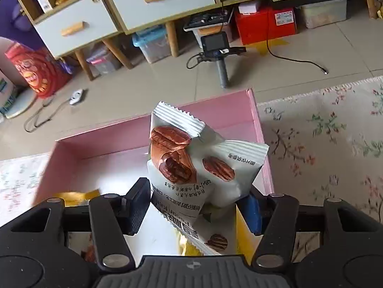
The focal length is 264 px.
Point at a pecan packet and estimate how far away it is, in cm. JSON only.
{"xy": [193, 165], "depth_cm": 11.3}
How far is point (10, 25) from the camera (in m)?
0.957
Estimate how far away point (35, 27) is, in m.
0.946
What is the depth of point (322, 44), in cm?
85.5
